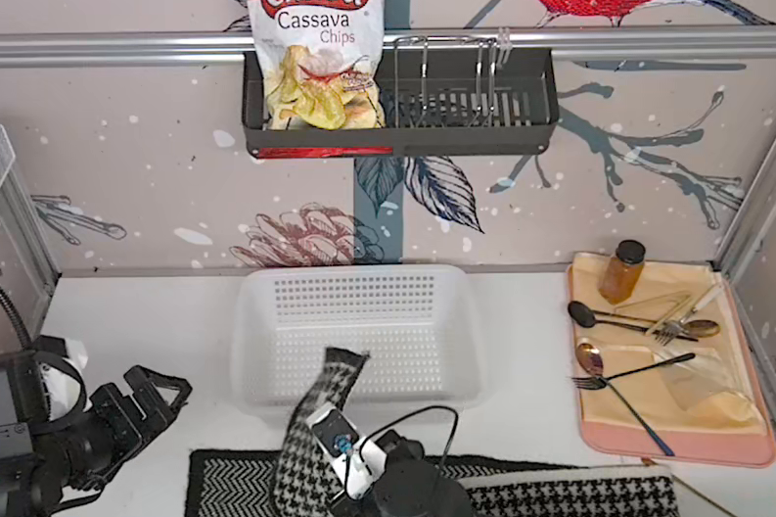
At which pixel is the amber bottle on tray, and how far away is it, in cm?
(619, 277), 114.6 cm
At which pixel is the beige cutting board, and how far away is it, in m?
(674, 352), 1.109 m
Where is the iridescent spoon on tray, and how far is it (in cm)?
(695, 325), 113.7 cm
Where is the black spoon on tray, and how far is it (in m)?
(581, 312), 1.153 m
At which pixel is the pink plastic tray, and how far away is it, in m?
(678, 377), 1.079 m
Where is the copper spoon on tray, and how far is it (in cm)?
(587, 355), 108.9 cm
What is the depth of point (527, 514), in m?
0.932
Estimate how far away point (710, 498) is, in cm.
95.3
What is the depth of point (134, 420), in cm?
66.1
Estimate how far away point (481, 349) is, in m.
0.995
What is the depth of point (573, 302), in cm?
116.9
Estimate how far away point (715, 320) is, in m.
1.141
